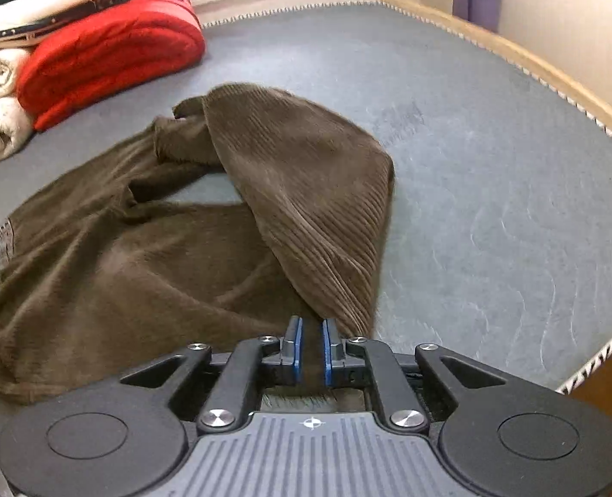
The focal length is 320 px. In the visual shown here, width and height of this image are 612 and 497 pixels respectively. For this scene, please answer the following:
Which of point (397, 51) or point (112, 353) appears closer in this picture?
point (112, 353)

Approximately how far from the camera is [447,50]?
73.1cm

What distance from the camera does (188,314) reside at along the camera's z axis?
0.28 metres

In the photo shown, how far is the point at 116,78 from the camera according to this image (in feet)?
2.30

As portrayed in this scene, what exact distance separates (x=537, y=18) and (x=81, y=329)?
1563 mm

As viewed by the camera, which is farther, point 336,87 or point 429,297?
point 336,87

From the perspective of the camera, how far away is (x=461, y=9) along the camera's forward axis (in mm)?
938

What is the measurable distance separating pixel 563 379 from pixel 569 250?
0.534 ft

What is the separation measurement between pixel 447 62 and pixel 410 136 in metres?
0.42

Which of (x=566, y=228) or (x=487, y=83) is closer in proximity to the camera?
(x=566, y=228)

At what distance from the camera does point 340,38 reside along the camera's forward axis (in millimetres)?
812

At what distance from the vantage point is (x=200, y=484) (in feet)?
0.13

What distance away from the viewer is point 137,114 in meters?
0.62

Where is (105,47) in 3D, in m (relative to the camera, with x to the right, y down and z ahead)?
(-0.526, -0.524, 0.600)

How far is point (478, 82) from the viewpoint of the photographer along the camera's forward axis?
585 mm

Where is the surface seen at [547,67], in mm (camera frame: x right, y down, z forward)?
(643, -492, 582)

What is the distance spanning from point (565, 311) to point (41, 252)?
63.5 cm

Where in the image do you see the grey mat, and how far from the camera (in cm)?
(510,202), 34.2 cm
